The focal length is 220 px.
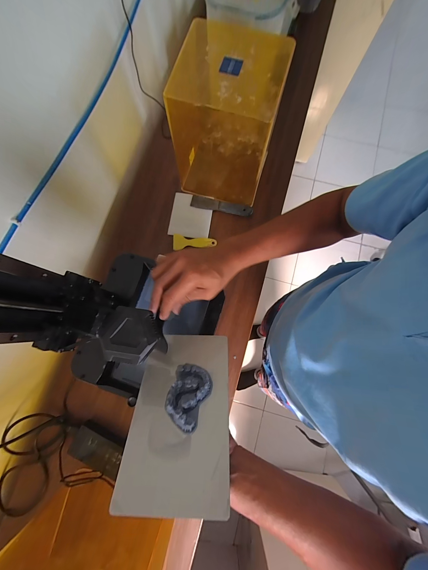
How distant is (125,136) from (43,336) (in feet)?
2.011

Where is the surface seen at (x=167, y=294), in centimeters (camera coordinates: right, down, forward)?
(-6.7, 1.3, 32.2)

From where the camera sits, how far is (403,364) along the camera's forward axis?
0.197 m

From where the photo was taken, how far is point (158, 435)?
31.9 centimetres

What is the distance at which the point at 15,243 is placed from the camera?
1.378 ft

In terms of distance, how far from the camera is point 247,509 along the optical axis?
0.288 meters

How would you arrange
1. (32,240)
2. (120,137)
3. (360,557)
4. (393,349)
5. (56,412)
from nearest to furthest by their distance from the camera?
1. (393,349)
2. (360,557)
3. (32,240)
4. (56,412)
5. (120,137)

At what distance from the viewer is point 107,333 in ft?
0.934

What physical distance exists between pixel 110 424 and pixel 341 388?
54.6cm

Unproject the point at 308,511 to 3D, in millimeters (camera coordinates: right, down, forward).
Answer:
(120, 286, 281)

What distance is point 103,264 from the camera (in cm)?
67.5

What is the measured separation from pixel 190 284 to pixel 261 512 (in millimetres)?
306

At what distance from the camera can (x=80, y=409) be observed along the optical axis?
1.834 ft

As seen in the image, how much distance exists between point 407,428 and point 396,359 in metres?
0.056

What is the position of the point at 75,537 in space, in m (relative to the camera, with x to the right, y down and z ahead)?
(-0.238, 0.433, 0.382)

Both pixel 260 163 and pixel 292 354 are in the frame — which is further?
pixel 260 163

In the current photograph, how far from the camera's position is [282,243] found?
0.382 m

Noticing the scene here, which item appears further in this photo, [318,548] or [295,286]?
[295,286]

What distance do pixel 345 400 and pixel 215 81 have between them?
0.558 metres

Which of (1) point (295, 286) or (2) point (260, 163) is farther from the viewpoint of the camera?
(1) point (295, 286)

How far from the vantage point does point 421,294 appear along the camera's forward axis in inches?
7.96

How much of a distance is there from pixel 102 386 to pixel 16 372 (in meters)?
0.253

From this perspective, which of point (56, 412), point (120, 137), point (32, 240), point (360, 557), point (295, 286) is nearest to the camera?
point (360, 557)
